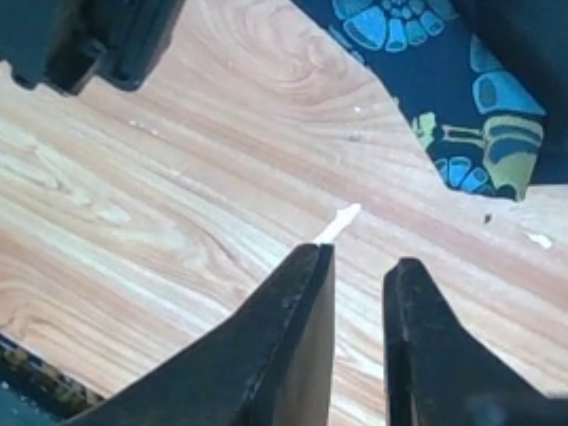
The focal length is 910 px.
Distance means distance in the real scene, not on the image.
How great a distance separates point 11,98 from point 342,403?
17.0cm

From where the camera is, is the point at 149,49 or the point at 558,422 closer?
the point at 558,422

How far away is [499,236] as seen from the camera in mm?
256

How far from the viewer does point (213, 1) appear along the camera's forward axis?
29.0 centimetres

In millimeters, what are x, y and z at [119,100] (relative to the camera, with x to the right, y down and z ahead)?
(-56, -40, 326)

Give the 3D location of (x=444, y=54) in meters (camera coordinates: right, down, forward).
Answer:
(0.042, -0.041, 0.232)

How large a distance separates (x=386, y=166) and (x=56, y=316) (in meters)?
0.17

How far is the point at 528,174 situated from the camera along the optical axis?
8.89 inches

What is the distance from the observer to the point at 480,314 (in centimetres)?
26.7

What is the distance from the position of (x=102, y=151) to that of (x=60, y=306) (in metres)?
0.07

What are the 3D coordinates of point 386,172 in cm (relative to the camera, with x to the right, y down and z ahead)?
(3.1, -1.2, 27.2)

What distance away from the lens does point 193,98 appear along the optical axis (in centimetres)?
30.6

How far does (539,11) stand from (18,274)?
0.25 metres

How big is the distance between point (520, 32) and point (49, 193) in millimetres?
203

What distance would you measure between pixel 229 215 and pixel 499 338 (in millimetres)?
100

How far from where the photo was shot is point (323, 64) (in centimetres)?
27.3

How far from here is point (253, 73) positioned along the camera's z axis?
0.29 meters

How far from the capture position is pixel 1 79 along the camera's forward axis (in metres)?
0.36

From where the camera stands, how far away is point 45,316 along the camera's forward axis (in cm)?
38.3
